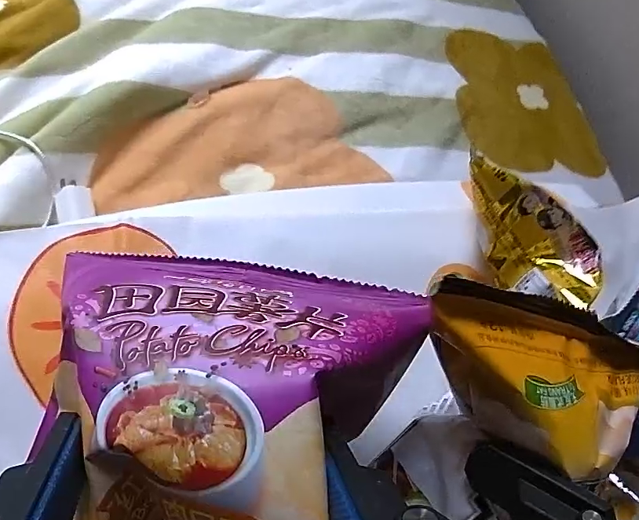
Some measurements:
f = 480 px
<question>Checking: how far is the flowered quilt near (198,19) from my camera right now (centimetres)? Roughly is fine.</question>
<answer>53</answer>
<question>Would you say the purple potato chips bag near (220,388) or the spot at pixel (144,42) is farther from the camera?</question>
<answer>spot at pixel (144,42)</answer>
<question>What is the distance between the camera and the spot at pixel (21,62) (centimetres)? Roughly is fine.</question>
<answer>44</answer>
